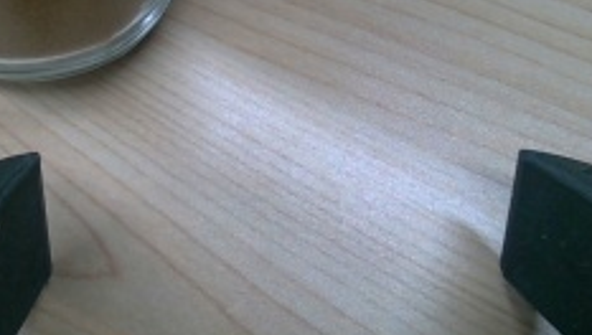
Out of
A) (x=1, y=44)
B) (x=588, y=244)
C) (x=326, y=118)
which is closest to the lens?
(x=588, y=244)

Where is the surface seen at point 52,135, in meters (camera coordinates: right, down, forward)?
(-0.069, -0.009, 0.148)

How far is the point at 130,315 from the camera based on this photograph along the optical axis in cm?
13.1

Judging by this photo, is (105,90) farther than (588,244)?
Yes

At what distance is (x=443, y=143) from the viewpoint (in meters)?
0.16

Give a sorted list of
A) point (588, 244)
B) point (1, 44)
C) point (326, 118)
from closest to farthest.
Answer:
point (588, 244) → point (1, 44) → point (326, 118)

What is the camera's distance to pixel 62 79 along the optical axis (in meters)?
0.15

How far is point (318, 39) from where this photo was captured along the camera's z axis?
0.573 ft

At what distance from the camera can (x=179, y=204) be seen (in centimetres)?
14.4

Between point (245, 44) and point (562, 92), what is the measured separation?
0.10 meters

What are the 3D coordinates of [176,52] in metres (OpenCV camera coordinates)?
(-0.037, -0.036, 0.166)

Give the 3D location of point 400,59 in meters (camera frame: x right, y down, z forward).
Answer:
(0.031, -0.033, 0.174)

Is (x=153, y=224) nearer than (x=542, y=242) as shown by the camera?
No

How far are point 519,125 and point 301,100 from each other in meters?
0.06

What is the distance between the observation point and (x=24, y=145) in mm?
146

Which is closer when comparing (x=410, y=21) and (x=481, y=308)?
(x=481, y=308)

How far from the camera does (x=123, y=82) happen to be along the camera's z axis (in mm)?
159

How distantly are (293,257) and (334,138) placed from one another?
0.04 m

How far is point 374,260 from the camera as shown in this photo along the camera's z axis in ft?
0.47

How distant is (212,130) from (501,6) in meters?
0.11

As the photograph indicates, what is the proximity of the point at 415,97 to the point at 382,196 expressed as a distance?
1.36 inches

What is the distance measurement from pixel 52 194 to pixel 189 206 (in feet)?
0.12

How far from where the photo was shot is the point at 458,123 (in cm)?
16.6
